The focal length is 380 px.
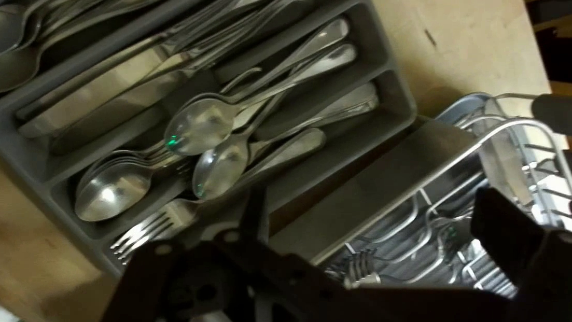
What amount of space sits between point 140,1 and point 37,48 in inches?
3.30

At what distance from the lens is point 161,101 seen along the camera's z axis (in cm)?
33.0

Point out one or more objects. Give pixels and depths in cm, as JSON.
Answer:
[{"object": "grey cutlery tray", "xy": [392, 89], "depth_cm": 34.6}, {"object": "fork", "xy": [162, 224], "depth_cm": 34.5}, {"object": "dish rack", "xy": [377, 204], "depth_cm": 29.3}]

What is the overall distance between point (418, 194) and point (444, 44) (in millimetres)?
152

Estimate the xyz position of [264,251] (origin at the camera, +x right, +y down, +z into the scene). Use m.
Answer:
(-0.006, 0.025, 0.106)

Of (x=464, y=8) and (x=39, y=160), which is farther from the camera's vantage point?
(x=464, y=8)

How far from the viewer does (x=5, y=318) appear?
0.256 metres

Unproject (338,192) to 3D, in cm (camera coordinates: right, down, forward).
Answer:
(4.7, 2.8, 33.9)

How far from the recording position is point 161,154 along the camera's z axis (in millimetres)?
339

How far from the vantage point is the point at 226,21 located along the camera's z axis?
310 mm

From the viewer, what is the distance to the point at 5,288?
1.174 feet

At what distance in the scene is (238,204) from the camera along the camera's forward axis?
37.6 cm

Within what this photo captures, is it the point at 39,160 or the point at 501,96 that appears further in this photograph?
the point at 501,96

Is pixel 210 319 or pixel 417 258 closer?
pixel 210 319

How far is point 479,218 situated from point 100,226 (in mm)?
296

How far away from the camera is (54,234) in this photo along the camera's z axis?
35.2 centimetres

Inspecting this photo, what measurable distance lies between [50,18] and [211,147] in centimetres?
14.9

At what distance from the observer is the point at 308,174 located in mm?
362
